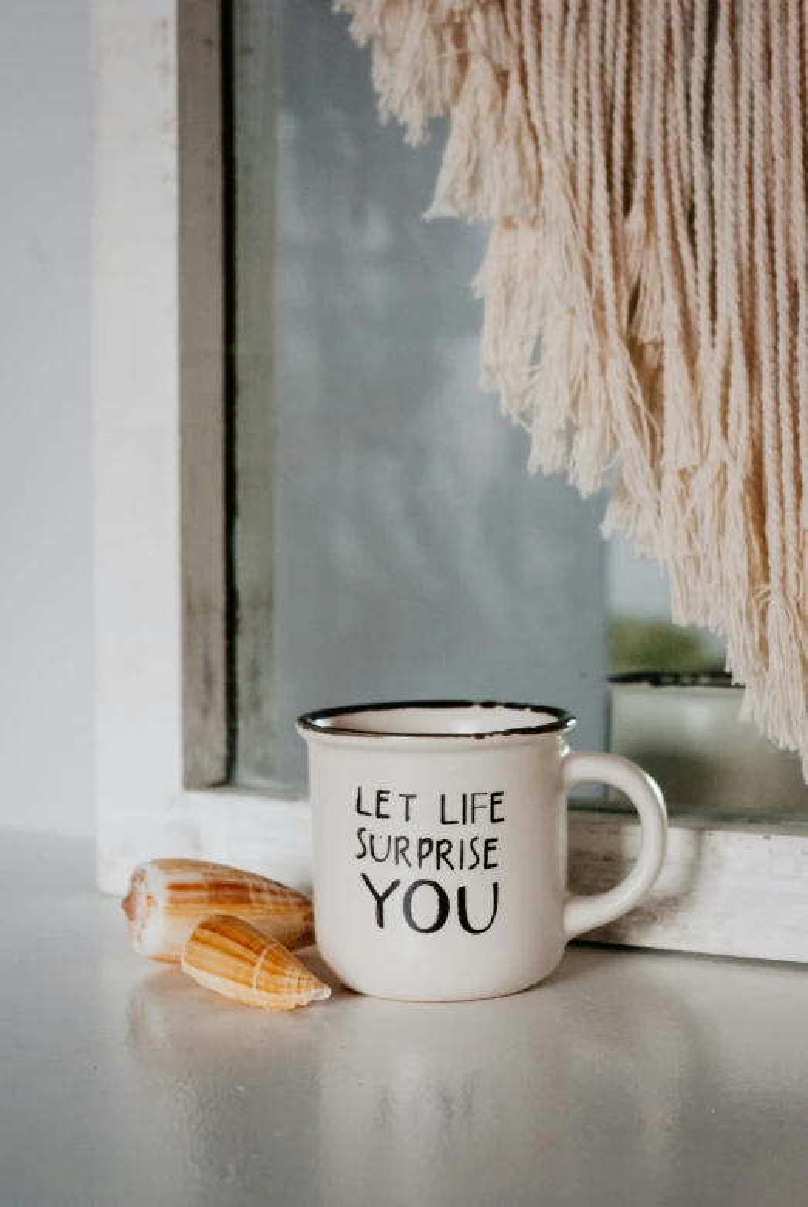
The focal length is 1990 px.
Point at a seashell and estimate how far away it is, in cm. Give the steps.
Location: (204, 897)
Opposite edges: (121, 903), (312, 907)
Apparent span = √((312 − 121)² + (907 − 903)²) = 191 px
Real span ≈ 6.3 cm
Distance from the camera = focal length × real span / apparent span = 1990 × 6.3 / 191 = 65.6 cm
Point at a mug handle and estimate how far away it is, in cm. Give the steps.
Location: (649, 838)
Opposite edges: (612, 921), (623, 759)
Apparent span = √((623 − 612)² + (921 − 759)²) = 162 px
Real span ≈ 5.2 cm
Distance from the camera = focal length × real span / apparent span = 1990 × 5.2 / 162 = 63.9 cm
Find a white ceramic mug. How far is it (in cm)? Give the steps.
Location: (456, 846)
Opposite edges: (314, 849), (663, 839)
Apparent span = √((663 − 314)² + (849 − 839)²) = 349 px
Real span ≈ 10.8 cm
Distance from the camera = focal length × real span / apparent span = 1990 × 10.8 / 349 = 61.6 cm
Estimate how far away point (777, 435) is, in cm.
64.6
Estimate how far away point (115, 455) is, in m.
0.77
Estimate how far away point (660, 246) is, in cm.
65.8
